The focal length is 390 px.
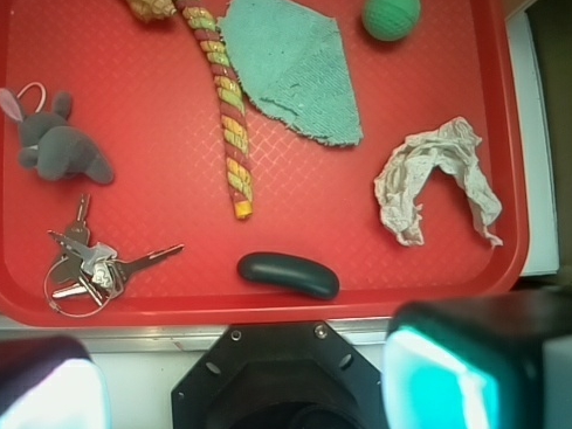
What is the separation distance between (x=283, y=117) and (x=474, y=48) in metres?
0.168

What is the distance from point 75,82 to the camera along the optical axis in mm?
280

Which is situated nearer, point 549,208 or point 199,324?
point 199,324

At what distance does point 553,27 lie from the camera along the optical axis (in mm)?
318

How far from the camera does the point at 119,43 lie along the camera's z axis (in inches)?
11.24

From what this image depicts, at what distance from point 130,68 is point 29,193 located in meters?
0.122

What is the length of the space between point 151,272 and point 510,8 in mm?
338

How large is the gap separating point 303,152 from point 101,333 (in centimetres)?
20.1

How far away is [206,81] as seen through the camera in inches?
11.41

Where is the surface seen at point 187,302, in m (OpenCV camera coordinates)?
(-0.070, 0.063, 0.270)

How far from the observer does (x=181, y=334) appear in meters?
0.273

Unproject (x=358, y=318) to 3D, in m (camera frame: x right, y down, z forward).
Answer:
(0.053, 0.075, 0.283)

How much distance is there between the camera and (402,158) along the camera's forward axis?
29.4 cm

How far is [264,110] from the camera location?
28.8cm

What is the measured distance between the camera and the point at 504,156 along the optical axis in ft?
0.995

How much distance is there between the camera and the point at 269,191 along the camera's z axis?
28.8 centimetres

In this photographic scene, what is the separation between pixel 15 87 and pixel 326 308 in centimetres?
29.1

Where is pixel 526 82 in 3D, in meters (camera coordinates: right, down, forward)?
(0.203, -0.111, 0.329)

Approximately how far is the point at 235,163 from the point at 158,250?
0.086 m
